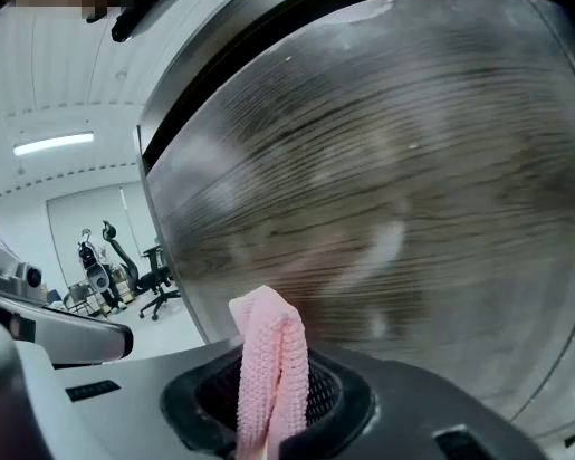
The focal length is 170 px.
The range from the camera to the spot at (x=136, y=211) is 3144 mm.
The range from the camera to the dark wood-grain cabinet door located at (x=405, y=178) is 67 mm.
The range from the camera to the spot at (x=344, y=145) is 76 mm.
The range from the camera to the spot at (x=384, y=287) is 80 mm.
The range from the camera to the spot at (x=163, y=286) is 1737 mm.
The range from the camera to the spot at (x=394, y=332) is 80 mm.
